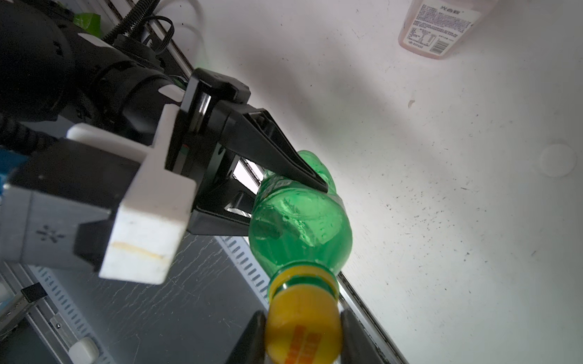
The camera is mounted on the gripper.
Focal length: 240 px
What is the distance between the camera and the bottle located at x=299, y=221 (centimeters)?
About 12.8 cm from the camera.

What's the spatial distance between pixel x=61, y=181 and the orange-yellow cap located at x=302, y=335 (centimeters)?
They're about 8.6 cm apart.

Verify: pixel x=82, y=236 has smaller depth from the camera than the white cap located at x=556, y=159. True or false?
true

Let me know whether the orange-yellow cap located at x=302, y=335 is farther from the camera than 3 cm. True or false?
true

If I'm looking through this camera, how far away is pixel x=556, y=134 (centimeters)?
Somewhere near 28.2 cm.

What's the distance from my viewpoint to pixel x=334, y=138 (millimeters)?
The camera is 345 mm from pixel x=334, y=138.

